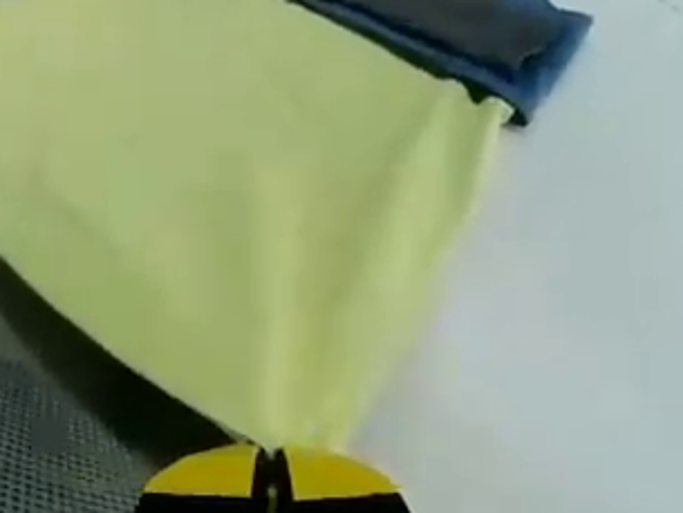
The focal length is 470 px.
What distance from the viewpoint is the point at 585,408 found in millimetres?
196

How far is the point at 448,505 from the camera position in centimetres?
17.4

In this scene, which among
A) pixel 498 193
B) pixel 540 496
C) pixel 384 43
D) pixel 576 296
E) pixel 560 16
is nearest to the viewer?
pixel 540 496

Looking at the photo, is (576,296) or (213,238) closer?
(213,238)

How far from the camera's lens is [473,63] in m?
0.274

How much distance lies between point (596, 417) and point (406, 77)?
0.212 metres

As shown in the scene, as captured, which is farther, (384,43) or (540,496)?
(384,43)

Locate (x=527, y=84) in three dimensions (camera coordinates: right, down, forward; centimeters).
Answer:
(12.0, -10.6, 26.9)

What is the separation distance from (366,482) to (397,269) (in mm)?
118

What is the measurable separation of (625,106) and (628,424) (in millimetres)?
219

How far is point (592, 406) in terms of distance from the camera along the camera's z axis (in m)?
0.196

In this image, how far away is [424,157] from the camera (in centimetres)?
23.6

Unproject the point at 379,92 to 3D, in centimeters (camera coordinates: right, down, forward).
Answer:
(2.3, -9.2, 25.6)

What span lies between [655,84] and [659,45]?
7.3cm

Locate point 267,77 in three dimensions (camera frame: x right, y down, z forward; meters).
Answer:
(-0.040, -0.100, 0.250)

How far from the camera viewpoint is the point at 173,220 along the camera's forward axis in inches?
7.34

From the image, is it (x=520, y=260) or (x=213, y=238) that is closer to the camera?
(x=213, y=238)

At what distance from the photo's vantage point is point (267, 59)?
0.257 m

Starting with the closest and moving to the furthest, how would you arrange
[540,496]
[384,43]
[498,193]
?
[540,496] < [498,193] < [384,43]

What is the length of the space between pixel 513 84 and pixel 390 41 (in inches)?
3.21

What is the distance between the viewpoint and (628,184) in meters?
0.256

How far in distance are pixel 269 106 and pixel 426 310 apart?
13.1 cm

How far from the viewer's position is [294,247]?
19.0 cm
